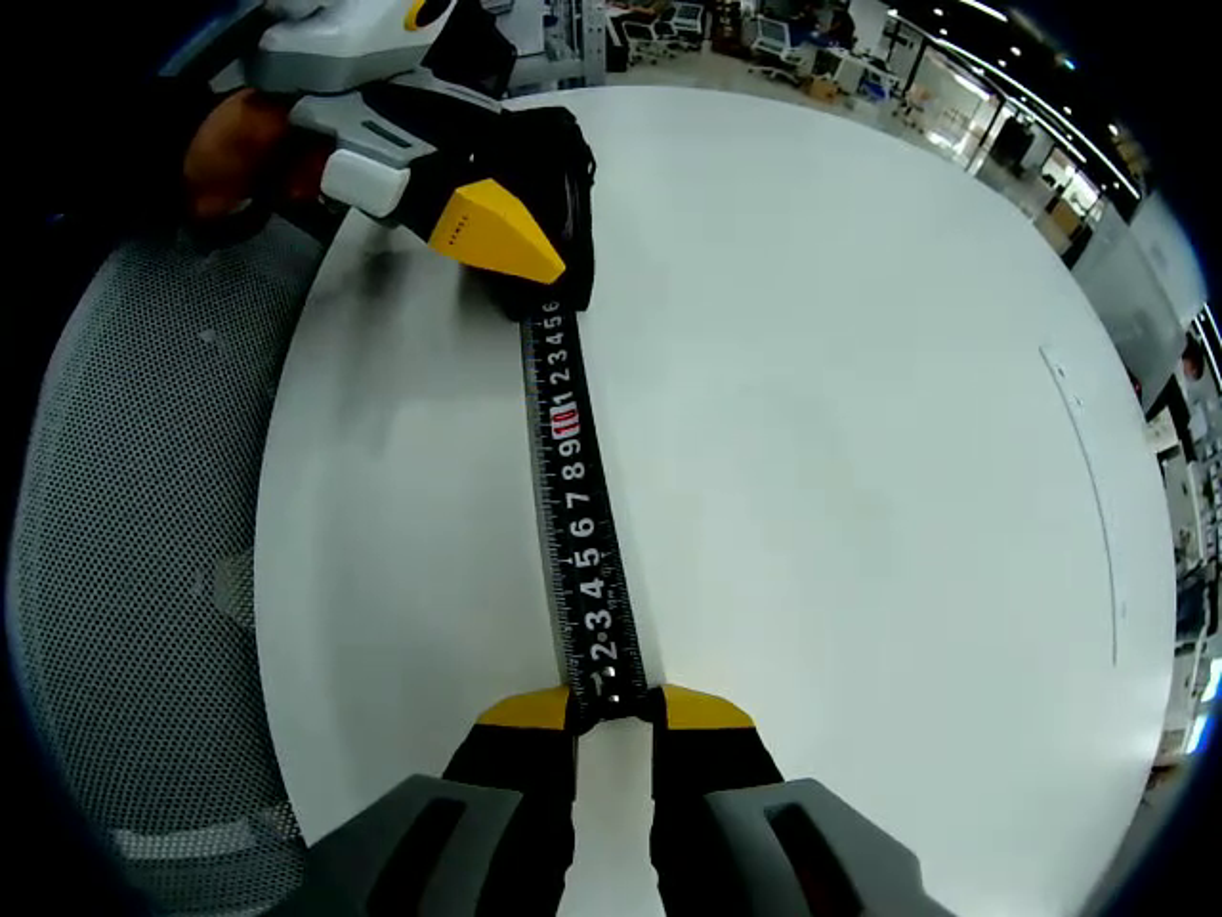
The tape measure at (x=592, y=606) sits 11.5 centimetres from the camera.
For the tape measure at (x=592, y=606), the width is 2.2 centimetres.
